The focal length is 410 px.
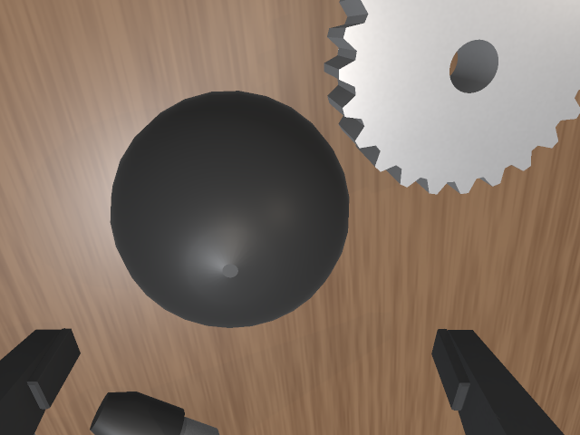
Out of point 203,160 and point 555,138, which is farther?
point 555,138

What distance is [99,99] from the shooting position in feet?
0.284

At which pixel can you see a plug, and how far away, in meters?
[144,417], 0.111 meters

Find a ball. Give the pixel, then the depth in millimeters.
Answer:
(229, 209), 56 millimeters

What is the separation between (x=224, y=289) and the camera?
5.9cm

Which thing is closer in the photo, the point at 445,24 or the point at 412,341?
the point at 445,24

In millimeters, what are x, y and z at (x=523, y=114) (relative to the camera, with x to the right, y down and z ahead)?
(46, -20, 80)

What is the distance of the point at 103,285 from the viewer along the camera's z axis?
0.346 feet

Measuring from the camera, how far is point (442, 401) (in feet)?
0.444

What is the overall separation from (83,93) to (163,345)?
0.069 meters

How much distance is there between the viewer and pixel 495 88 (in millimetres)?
77

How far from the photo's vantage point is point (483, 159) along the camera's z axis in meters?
0.083

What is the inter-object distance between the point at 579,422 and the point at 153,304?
154 mm

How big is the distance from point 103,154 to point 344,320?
0.251 feet

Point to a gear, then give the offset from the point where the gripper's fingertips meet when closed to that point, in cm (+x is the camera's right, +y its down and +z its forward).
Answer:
[422, 101], offset (3.4, -5.3, -2.8)

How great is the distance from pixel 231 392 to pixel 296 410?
22 millimetres

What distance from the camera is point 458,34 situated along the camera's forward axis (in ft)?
0.239

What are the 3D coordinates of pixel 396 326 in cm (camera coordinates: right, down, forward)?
(3.1, 3.2, 12.0)

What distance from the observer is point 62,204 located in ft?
0.313
